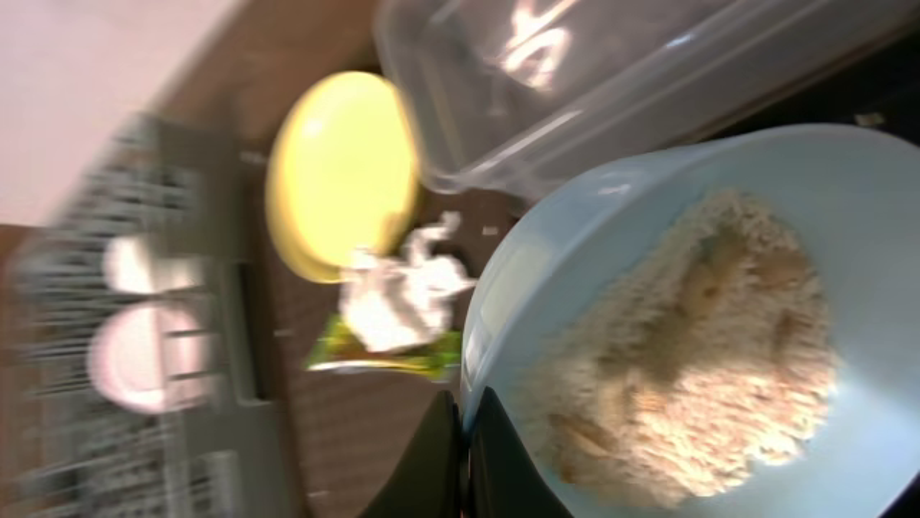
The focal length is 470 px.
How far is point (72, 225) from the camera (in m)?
0.612
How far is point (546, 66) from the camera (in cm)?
31.4
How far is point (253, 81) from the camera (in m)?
0.534
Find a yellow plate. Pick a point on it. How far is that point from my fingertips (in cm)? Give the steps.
Where the fingertips would meet: pixel (454, 428), depth ≈ 9.5 cm
Yellow plate: pixel (342, 186), depth ≈ 42.7 cm
Forward = object depth - fingertip depth = 42.7 - 9.5 = 33.2 cm
Right of the fingertips ≈ -10.3 cm
Down from the fingertips ≈ -9.9 cm
Straight-line distance = sqrt(forward^2 + right^2 + down^2) = sqrt(33.2^2 + (-10.3)^2 + (-9.9)^2) = 36.1 cm
